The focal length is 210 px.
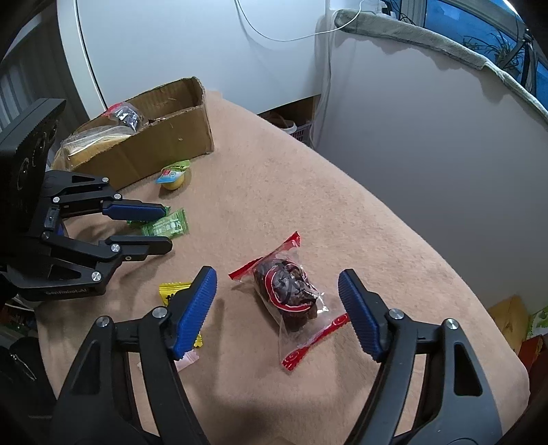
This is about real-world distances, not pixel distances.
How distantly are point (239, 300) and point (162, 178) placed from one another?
14.0cm

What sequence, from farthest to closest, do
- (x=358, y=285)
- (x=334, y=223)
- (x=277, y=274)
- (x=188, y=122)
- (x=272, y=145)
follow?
1. (x=272, y=145)
2. (x=188, y=122)
3. (x=334, y=223)
4. (x=277, y=274)
5. (x=358, y=285)

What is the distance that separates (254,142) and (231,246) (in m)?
0.136

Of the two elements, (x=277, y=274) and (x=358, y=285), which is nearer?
(x=358, y=285)

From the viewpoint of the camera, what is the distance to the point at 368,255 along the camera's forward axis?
0.153 metres

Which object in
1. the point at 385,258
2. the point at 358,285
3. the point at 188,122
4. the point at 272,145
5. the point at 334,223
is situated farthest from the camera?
the point at 272,145

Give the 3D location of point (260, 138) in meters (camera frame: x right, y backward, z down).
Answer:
(-0.019, -0.247, -0.096)

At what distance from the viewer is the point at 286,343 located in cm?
11.1

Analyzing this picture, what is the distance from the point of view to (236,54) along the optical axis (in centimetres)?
38.0

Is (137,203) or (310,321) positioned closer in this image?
(310,321)

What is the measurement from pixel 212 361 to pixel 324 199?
0.160m

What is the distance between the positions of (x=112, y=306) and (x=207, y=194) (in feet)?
0.463

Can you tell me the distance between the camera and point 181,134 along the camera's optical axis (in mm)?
201

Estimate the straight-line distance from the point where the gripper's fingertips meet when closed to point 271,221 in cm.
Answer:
5.7

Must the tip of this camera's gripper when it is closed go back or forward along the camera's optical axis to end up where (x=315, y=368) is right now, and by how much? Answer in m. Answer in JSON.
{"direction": "back", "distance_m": 0.020}

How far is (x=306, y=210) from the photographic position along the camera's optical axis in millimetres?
181

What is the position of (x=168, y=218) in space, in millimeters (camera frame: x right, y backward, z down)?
(-97, -175, 2)

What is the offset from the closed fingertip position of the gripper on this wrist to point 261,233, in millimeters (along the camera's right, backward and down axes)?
(-12, -41, -23)

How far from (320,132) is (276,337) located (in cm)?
77.3

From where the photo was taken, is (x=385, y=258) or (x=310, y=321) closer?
(x=310, y=321)

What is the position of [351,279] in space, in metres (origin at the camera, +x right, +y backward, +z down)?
(0.037, -0.094, 0.030)

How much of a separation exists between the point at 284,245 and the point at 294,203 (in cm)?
5.8

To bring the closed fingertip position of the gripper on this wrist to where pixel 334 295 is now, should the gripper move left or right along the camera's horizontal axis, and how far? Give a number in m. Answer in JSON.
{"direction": "right", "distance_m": 0.040}

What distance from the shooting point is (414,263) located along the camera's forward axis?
0.145 m

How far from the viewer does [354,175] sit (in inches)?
28.66

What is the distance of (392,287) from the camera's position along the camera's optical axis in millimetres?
137

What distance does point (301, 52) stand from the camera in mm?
469
